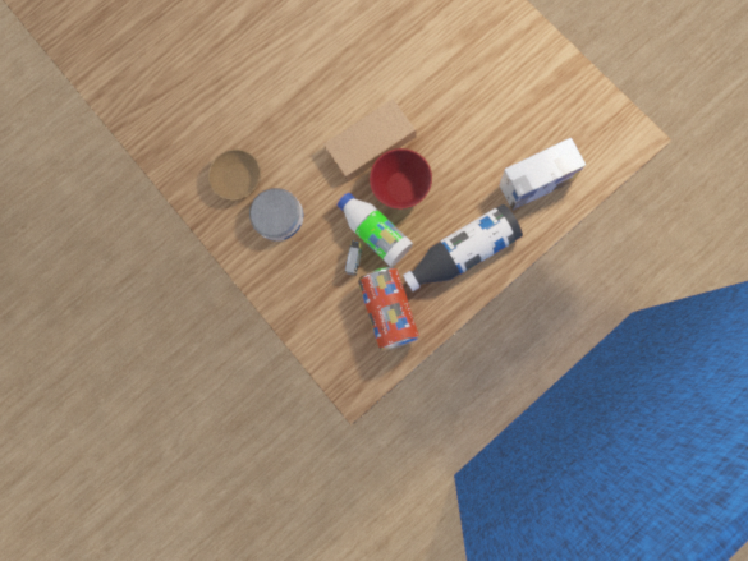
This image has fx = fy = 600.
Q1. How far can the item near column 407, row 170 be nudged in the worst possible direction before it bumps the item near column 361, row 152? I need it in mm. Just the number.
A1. 14

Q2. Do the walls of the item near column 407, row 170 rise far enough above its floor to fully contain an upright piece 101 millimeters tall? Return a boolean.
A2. False

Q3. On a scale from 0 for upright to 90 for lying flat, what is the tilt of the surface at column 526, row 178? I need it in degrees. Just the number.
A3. 90

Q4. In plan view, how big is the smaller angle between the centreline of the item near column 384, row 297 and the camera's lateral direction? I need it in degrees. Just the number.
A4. 72

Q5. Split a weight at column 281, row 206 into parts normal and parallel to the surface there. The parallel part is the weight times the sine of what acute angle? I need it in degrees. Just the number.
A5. 0

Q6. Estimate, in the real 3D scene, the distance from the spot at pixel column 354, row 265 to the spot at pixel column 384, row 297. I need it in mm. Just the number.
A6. 83

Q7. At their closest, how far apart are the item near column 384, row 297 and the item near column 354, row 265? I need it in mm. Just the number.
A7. 13

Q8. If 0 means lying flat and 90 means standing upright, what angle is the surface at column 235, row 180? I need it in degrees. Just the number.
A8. 0

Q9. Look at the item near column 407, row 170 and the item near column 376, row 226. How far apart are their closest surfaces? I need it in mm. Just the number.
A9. 15

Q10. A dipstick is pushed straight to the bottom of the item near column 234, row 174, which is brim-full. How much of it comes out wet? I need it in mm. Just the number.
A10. 21

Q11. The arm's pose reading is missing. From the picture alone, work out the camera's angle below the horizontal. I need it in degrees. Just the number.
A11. 80

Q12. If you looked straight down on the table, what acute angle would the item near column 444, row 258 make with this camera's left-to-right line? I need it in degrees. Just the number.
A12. 30

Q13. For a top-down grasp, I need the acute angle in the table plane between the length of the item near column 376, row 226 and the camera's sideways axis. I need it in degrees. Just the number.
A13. 45

